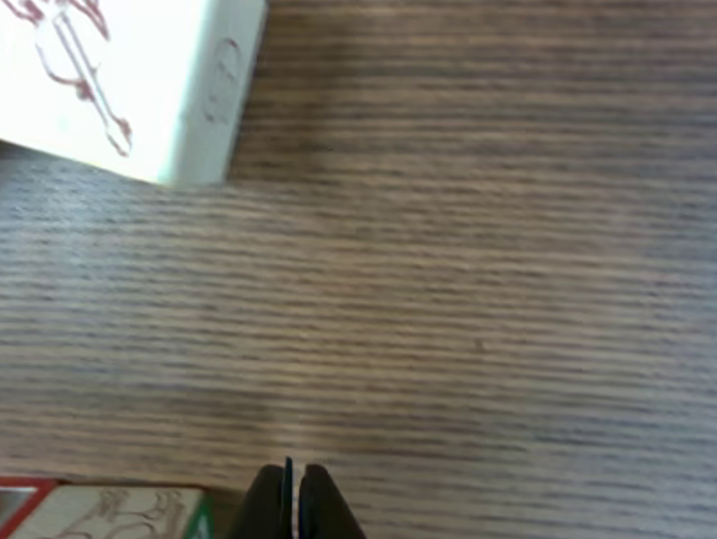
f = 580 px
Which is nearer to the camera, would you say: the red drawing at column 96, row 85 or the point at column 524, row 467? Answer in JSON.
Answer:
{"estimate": "red drawing at column 96, row 85"}
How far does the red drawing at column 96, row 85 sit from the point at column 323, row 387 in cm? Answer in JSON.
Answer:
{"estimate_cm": 6.3}
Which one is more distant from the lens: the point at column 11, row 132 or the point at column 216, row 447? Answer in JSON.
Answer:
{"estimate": "point at column 216, row 447"}
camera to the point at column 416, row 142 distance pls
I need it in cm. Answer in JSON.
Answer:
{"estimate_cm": 9.7}
